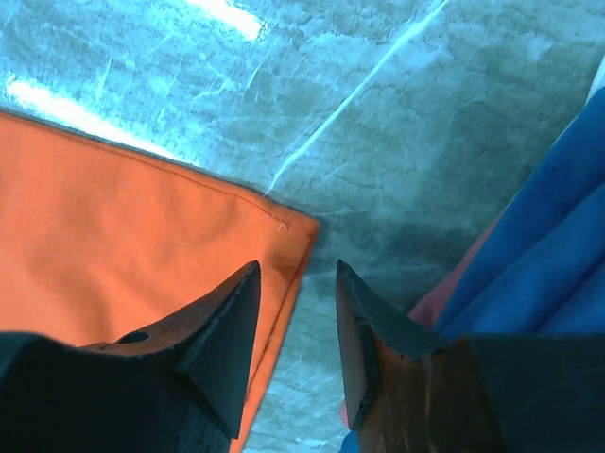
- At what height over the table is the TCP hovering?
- 0.6 inches.
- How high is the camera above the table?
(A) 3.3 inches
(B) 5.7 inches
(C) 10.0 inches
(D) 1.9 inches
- (B)
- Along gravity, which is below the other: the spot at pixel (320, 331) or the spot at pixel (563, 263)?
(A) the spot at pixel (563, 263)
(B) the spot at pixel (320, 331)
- (B)
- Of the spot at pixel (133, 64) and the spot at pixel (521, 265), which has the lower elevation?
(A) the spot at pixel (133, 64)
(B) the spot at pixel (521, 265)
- (A)
